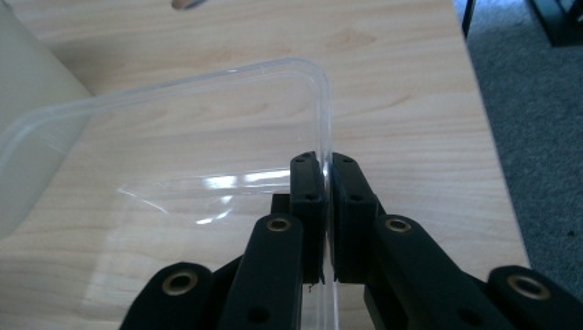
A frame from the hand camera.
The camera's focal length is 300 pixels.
the surface at <550, 90> behind the surface at <439, 48> (depth) (centimeters):
66
depth order the surface at <242, 226> vs the surface at <534, 30> - farther:
surface at <534, 30>
d_depth(the surface at <531, 94>, the surface at <237, 25>) (centimeters):
61
the surface at <448, 213> z-depth (centimeters):
16
distance the surface at <448, 213> to the surface at <534, 30> (centimeters):
122
